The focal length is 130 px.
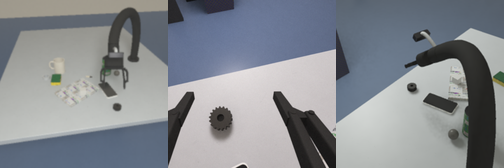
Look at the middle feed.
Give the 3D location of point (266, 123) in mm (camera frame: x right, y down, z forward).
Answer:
(27, 78, 269)

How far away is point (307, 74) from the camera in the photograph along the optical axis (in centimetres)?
32.4

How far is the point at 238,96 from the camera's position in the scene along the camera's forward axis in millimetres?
285

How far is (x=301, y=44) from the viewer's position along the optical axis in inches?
47.42

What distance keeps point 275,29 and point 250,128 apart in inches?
45.87

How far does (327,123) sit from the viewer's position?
0.928ft

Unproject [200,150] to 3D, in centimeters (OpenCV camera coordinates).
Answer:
(-9.6, 12.5, 23.5)

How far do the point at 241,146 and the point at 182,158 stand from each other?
0.11 metres

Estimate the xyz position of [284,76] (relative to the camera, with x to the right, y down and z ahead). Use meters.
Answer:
(0.073, -0.018, 0.316)

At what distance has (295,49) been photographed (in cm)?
117.7

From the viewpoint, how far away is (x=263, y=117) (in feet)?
0.90

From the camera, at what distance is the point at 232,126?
0.26 meters

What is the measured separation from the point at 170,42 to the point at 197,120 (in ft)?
3.70

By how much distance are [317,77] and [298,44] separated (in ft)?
3.18

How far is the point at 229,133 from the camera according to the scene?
253 mm

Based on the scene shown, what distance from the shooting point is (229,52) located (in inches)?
43.49
